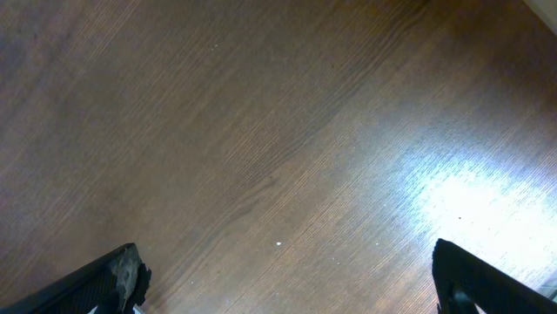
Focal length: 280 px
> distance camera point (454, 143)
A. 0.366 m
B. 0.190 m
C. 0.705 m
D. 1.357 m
A. 0.366 m
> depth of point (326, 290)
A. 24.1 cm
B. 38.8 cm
B. 38.8 cm
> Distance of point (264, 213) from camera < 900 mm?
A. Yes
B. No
A. Yes
